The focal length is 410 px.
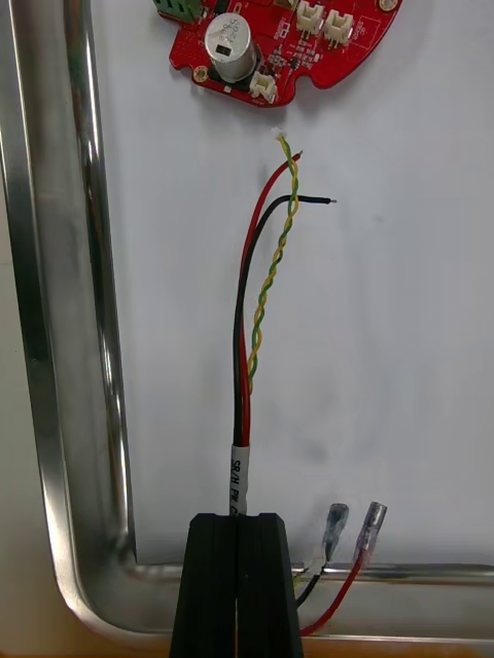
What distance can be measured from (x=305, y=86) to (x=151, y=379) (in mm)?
136

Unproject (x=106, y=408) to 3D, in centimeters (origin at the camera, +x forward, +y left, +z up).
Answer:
(18.1, 5.9, -3.6)

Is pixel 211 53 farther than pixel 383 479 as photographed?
No

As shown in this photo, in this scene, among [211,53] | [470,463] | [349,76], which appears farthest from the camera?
[470,463]

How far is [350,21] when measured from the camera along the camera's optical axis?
0.440ft

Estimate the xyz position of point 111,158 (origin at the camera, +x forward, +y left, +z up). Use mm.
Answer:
(167, 52, 70)

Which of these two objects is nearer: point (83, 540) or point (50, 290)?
point (50, 290)

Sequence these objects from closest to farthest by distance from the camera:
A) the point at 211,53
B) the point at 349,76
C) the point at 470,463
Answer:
1. the point at 211,53
2. the point at 349,76
3. the point at 470,463

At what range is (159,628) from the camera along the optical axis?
175 millimetres

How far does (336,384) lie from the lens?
0.177 meters

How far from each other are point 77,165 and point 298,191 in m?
0.089

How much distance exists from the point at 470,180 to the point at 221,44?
10.7cm

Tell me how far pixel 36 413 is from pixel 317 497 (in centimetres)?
12.7

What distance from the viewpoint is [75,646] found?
0.707 ft

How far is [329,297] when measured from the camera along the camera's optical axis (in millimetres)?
171

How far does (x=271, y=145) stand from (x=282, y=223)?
0.031 m

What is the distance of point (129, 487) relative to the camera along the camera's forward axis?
0.625 feet

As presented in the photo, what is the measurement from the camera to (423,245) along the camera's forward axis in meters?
0.164

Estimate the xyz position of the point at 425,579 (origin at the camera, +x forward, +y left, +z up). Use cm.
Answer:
(18.4, -8.6, -11.5)

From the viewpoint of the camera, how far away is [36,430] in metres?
0.158

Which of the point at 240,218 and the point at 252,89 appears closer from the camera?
the point at 252,89

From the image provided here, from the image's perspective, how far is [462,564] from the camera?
18.7cm

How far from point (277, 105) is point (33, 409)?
14.8 cm
